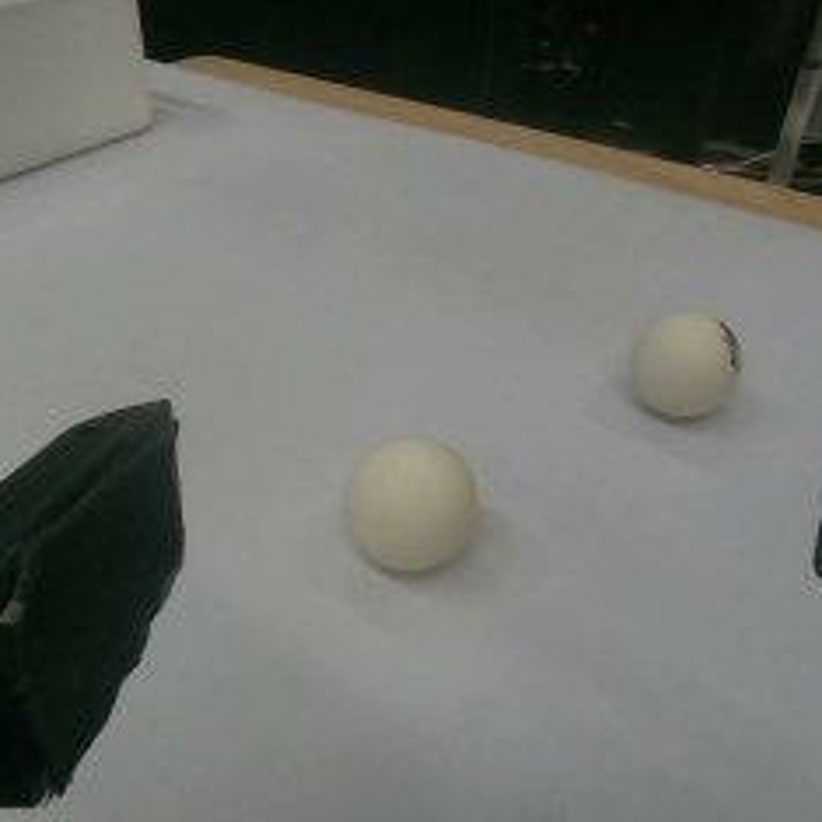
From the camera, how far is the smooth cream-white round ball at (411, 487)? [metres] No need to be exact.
The smooth cream-white round ball at (411, 487) has a depth from the camera of 0.21 m.

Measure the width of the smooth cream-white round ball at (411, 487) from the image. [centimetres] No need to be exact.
To fit around the smooth cream-white round ball at (411, 487), the fingers should spread 4 cm.

